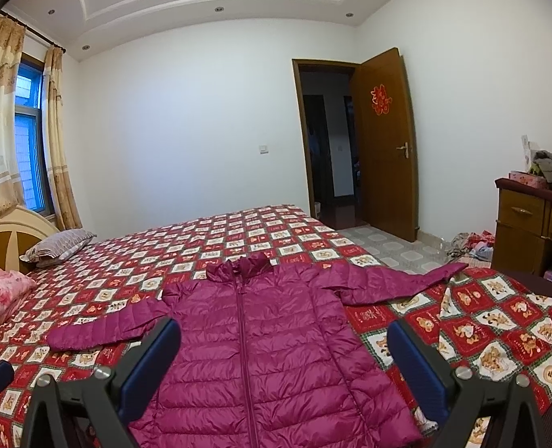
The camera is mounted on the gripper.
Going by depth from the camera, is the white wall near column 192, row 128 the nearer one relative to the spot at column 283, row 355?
no
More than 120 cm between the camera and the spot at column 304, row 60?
yes
